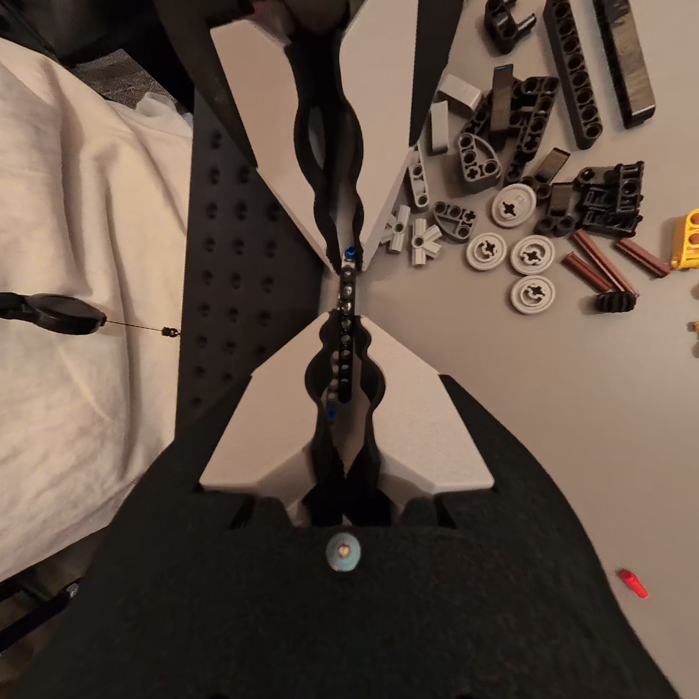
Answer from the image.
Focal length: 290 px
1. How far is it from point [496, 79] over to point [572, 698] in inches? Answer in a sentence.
Point [572, 698] lies at a distance from point [496, 79] of about 7.8 inches.
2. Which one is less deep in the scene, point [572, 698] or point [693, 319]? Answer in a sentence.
Of the two, point [572, 698] and point [693, 319], the one nearest the camera is point [572, 698].
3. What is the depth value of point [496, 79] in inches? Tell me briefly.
The camera's distance to point [496, 79] comes out to 5.3 inches.
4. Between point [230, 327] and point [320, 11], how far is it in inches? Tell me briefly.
The distance of point [320, 11] from point [230, 327] is about 6.0 inches.
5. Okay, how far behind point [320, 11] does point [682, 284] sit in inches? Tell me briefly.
The range offset of point [682, 284] beyond point [320, 11] is 0.9 inches.
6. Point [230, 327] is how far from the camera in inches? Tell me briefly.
In camera coordinates, point [230, 327] has a depth of 7.5 inches.
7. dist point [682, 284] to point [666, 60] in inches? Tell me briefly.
The estimated distance from point [666, 60] to point [682, 284] is 3.8 inches.
